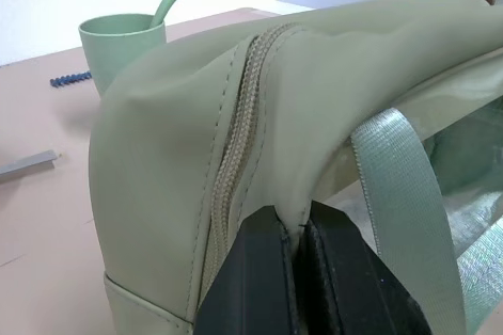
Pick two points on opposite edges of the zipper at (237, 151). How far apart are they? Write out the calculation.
Physical size ≈ 7.3 cm
Endpoints: (203, 268), (274, 27)
Apparent size = √((274 - 203)² + (268 - 27)²) = 251 px
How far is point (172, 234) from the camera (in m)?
0.13
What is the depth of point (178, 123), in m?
0.12
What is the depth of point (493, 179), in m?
0.20
